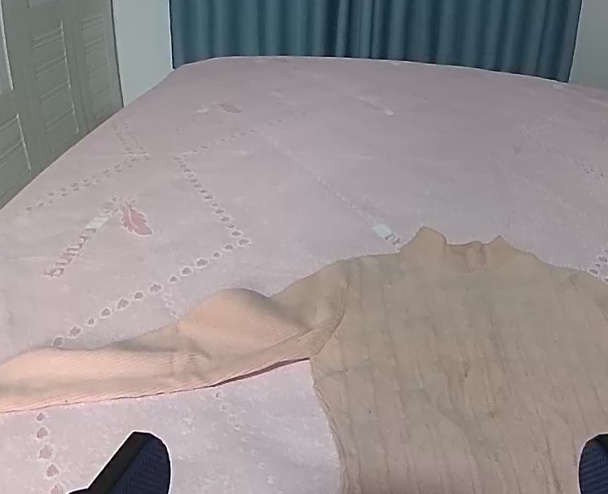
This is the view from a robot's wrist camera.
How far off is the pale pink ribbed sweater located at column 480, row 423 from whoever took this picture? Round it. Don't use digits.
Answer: forty-one centimetres
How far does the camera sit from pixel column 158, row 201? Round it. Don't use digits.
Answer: eighty centimetres
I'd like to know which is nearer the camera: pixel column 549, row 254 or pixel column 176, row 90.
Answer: pixel column 549, row 254
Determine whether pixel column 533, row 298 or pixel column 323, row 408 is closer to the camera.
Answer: pixel column 323, row 408
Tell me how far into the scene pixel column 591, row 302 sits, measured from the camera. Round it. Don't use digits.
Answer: fifty-four centimetres
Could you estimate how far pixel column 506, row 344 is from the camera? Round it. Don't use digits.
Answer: forty-nine centimetres
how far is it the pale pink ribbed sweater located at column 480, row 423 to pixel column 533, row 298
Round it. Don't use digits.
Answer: twenty-one centimetres
